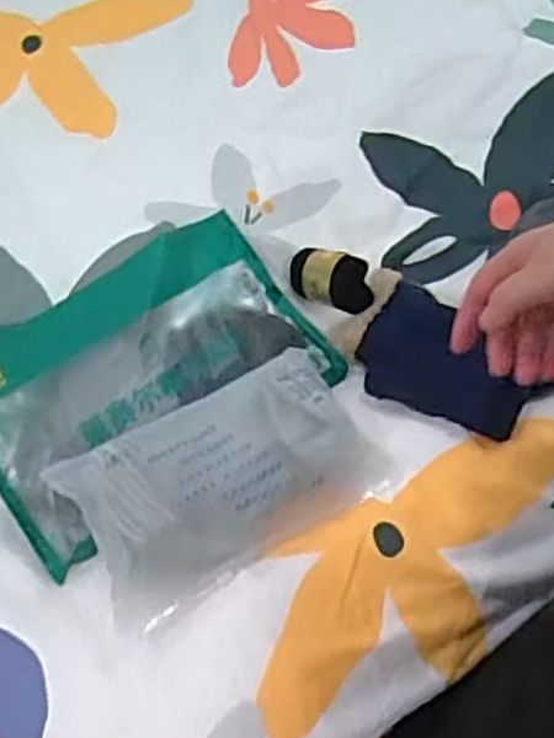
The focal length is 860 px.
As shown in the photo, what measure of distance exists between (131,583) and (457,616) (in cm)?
24.8

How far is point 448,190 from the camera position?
0.828 meters

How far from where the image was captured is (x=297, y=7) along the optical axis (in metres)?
0.930

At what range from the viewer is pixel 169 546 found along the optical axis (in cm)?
60.5

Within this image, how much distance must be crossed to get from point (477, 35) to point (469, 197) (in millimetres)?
224

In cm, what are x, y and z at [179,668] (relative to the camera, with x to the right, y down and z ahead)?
(-6.6, 19.6, 60.8)

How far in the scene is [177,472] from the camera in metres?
0.618

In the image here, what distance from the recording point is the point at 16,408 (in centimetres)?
65.3

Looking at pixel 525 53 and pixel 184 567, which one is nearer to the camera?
pixel 184 567

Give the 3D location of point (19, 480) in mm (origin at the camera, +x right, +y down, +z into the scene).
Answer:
(-192, 80, 654)

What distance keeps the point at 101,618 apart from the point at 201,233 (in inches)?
12.57

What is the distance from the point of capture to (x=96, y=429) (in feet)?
2.131

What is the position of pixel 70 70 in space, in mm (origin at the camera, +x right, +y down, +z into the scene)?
(-219, -315, 870)

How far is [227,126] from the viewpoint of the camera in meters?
0.866

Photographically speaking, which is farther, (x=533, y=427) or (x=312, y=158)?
(x=312, y=158)

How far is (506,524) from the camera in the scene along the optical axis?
2.281 ft

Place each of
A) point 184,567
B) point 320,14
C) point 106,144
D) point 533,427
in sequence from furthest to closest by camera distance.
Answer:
point 320,14, point 106,144, point 533,427, point 184,567

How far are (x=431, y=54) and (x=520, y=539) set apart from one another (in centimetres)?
50.9

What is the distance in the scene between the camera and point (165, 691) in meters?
0.602

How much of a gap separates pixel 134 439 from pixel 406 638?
9.68 inches

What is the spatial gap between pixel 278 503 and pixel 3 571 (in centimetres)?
20.8

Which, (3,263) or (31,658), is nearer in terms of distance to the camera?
(31,658)

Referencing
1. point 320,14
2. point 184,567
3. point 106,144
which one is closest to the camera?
point 184,567
